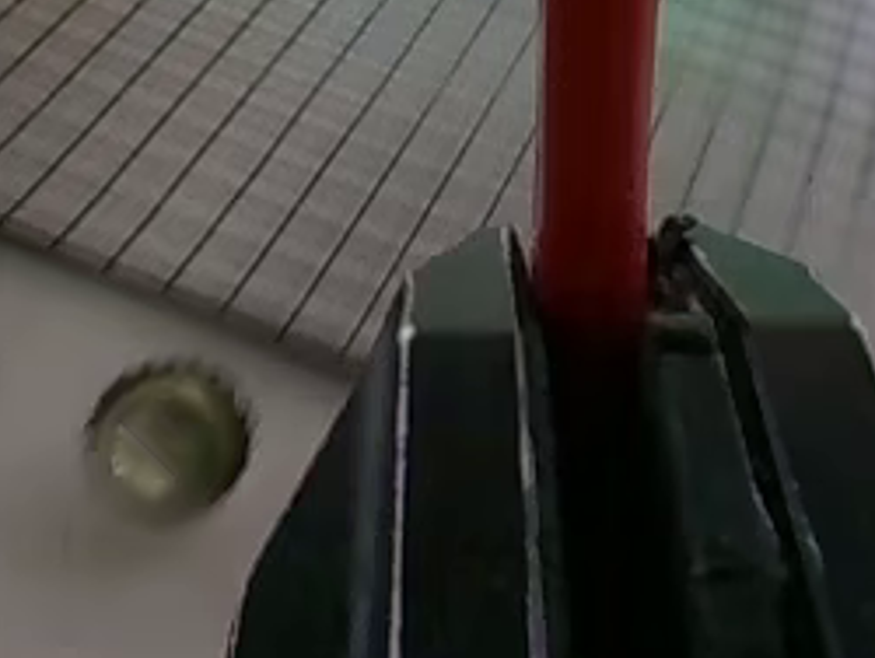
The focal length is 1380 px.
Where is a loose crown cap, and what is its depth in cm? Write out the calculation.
Pixel: (166, 432)
Opposite edges: (85, 442), (250, 442)
Size in the image = 250 - 85 = 165 px
Physical size ≈ 2.9 cm
Depth = focal length × physical size / size in the image = 1380 × 2.9 / 165 = 24.3 cm
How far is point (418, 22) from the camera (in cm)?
32.8
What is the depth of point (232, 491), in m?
0.236
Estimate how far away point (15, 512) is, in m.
0.230
